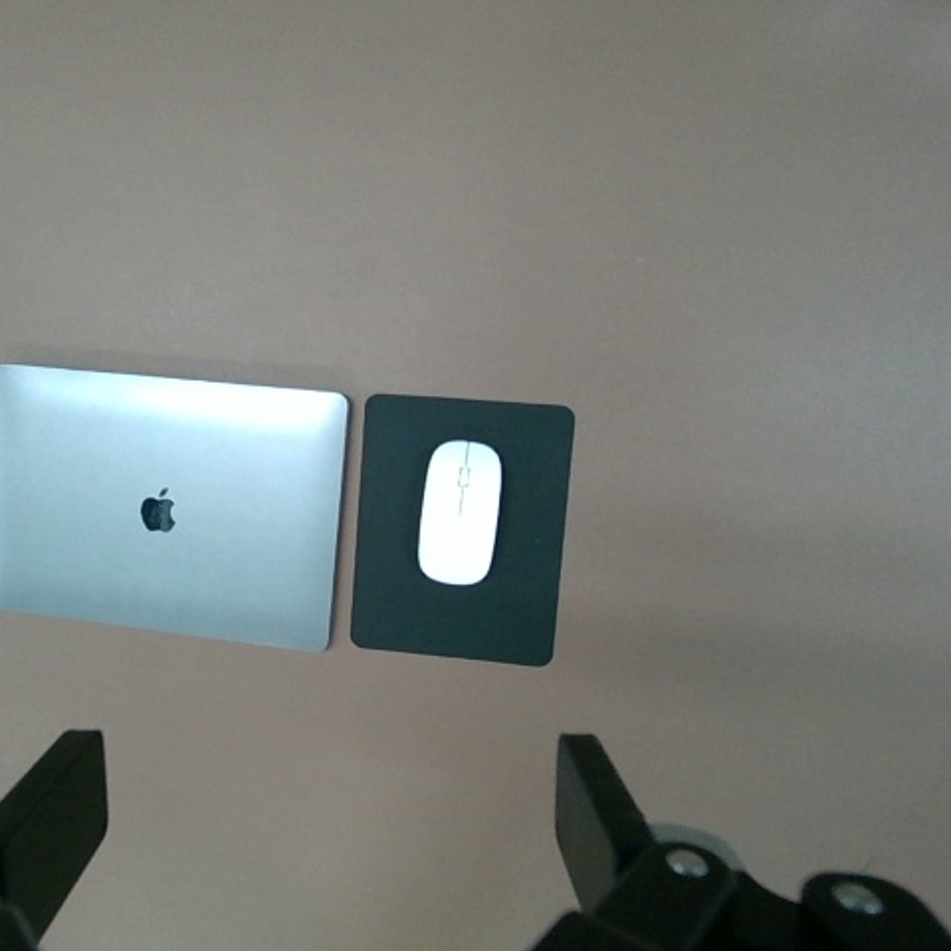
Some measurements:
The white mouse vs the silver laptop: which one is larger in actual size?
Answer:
The silver laptop.
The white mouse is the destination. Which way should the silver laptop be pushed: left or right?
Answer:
Right.
